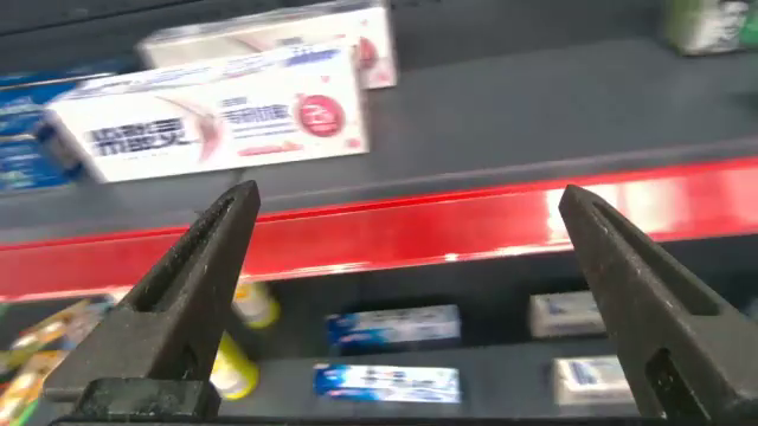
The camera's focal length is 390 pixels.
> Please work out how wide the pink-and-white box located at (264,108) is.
70 millimetres wide.
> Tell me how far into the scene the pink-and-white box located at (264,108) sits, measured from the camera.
Somewhere near 230 millimetres.
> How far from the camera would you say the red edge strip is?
It's about 207 millimetres away.
